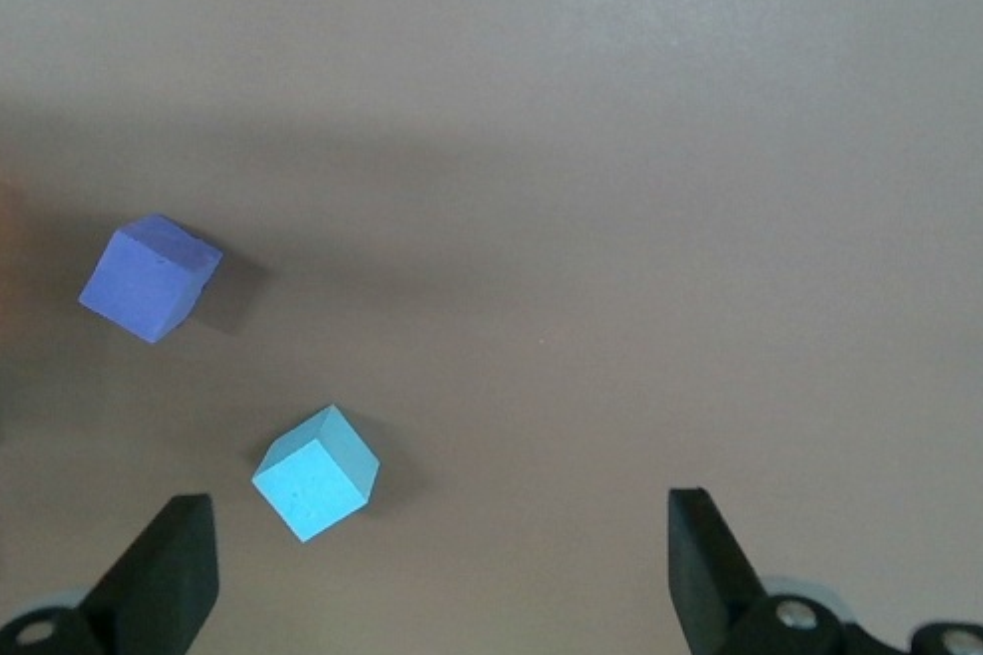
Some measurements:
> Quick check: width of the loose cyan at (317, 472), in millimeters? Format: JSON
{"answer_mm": 80}
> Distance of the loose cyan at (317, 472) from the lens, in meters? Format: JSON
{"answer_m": 0.540}
